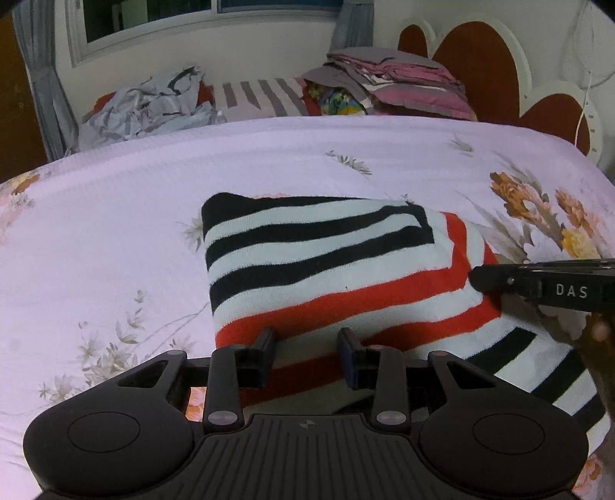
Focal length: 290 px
> What depth does the camera see the floral bedspread at (115, 215) at in cm?
approx. 25.7 cm
> Can you see whether the scalloped headboard at (481, 69) or the point at (268, 60) is farther from the camera?
the point at (268, 60)
> farther from camera: the point at (413, 275) or the point at (232, 165)?
the point at (232, 165)
> Is the point at (350, 39) at a shallower depth than the point at (120, 273)?
no
> Pick the nearer of the point at (385, 267) and the point at (174, 475).
the point at (174, 475)
> The point at (174, 475) is how far from the scalloped headboard at (481, 69) in cm?
approx. 153.7 cm
> Tell me the distance between the floral bedspread at (115, 215) and the point at (120, 273). I need it in cm.
approx. 8.5 cm
